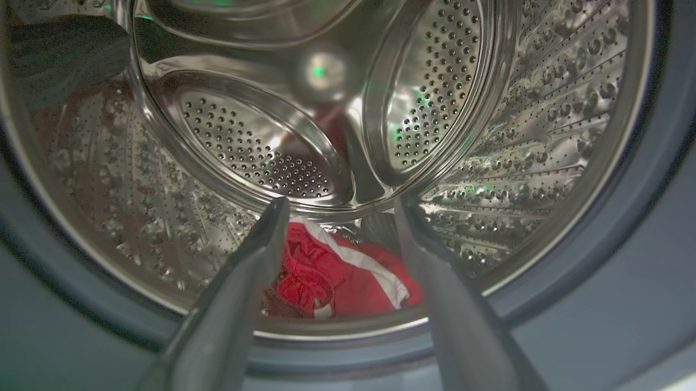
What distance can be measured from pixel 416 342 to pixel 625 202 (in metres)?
0.160

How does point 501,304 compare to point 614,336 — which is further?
point 501,304

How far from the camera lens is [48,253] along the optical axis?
0.129 meters

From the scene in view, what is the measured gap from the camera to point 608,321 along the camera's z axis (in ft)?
0.421

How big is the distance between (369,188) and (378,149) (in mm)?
77

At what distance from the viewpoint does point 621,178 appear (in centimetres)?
13.3

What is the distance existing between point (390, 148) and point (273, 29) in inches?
10.21

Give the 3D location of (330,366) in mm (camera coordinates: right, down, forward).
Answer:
(-11, 137, 201)

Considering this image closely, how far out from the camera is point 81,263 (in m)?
0.147

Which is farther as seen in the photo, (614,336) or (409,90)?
(409,90)

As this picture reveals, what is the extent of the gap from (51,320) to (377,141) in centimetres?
42.3

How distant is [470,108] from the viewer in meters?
0.433

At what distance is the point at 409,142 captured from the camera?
0.476 m

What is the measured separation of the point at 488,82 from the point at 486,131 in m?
0.074

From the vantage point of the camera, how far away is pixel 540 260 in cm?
17.1

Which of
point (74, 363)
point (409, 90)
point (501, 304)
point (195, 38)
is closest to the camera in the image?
point (74, 363)

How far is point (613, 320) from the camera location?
0.127 metres

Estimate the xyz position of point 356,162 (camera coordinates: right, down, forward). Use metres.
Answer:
(0.020, -0.045, 0.476)

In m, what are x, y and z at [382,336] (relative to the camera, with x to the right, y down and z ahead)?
(0.030, 0.120, 0.213)

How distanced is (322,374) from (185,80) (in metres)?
0.413

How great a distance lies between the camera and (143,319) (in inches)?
6.63

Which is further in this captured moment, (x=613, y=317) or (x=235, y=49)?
(x=235, y=49)

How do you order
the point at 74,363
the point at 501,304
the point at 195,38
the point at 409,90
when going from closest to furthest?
the point at 74,363
the point at 501,304
the point at 195,38
the point at 409,90
